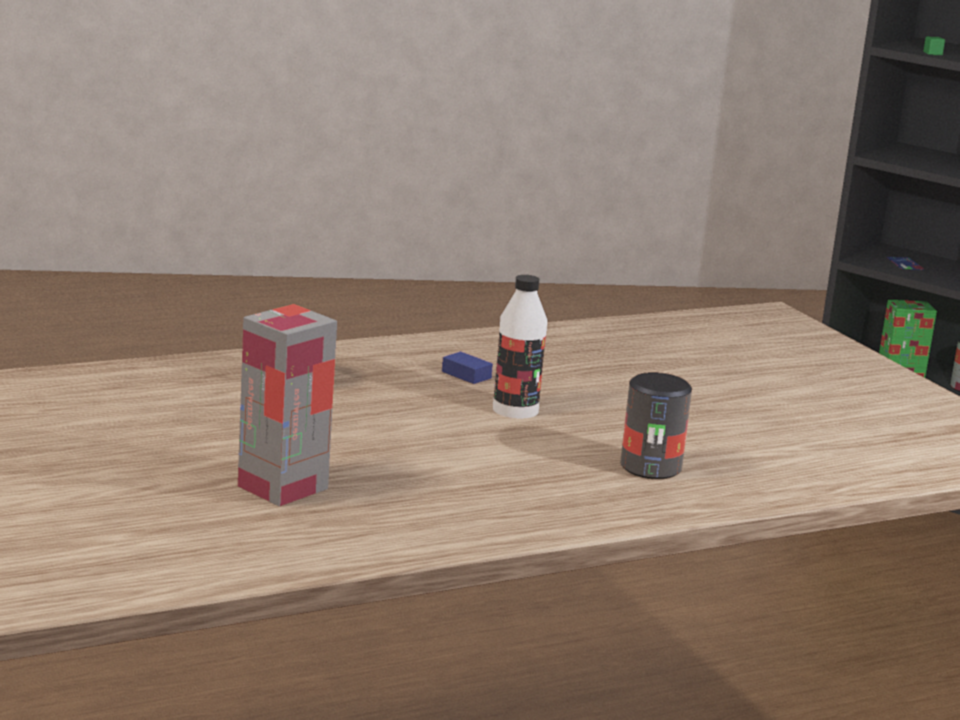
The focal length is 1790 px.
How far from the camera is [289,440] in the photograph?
1924mm

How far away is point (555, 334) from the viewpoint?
2560 millimetres

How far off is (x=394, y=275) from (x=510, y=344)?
296.3 cm

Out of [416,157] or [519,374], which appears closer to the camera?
[519,374]

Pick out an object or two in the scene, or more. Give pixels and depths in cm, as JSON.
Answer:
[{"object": "can", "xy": [655, 425], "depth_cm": 206.8}, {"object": "bottle", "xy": [520, 352], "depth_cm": 221.3}]

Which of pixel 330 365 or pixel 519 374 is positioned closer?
pixel 330 365

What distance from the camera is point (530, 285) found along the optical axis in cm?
219.9

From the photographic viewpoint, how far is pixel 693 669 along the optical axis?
3.155 m

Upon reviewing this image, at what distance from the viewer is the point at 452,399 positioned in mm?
2287

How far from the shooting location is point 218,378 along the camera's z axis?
2.291 metres

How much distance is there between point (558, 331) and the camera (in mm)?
2573

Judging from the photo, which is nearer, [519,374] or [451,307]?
[519,374]

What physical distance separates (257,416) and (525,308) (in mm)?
419

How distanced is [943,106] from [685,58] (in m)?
1.258

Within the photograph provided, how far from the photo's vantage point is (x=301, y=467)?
195.2cm

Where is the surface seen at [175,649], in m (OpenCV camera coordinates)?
(-0.525, 0.499, 3.079)

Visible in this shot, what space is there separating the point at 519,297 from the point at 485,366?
0.172m

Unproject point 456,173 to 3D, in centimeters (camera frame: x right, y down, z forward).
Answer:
(-6.7, -53.0, 507.9)
